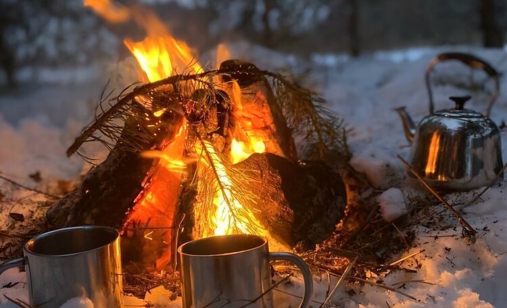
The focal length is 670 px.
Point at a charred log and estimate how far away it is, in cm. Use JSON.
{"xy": [113, 180], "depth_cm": 86.6}
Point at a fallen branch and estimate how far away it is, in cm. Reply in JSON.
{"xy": [367, 282], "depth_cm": 74.8}
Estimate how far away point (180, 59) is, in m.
0.952
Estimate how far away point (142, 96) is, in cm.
83.1
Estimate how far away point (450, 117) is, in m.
0.964
